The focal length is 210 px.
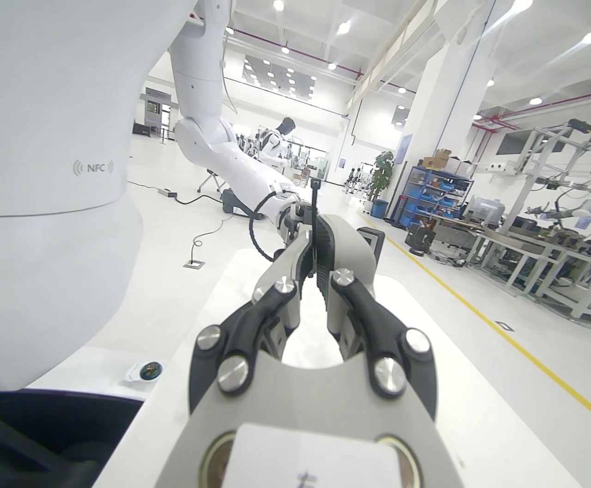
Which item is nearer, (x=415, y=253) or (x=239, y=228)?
(x=239, y=228)

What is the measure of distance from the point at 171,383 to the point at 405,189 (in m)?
5.181

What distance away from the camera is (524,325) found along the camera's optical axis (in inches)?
84.54

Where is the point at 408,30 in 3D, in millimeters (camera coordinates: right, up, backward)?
(2233, 4626, -4826)

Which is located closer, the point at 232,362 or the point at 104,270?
the point at 232,362

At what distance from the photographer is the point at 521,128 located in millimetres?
5589

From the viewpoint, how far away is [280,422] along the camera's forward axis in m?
0.048

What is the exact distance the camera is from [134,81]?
0.208 metres

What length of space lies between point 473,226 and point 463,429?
403.3 centimetres

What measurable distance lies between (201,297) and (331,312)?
1.542 m

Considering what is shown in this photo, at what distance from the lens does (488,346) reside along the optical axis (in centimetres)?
165.3

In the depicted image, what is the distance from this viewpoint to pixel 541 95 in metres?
4.886

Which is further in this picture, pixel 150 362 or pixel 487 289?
pixel 487 289

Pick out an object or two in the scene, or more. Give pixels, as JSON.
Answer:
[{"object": "zip tie", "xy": [314, 204]}]

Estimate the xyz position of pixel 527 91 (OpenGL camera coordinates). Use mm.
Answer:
(5137, 3261, -4906)

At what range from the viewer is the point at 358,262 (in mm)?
101

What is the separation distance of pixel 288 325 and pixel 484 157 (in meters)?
8.085

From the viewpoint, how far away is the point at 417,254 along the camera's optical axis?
3.467 meters
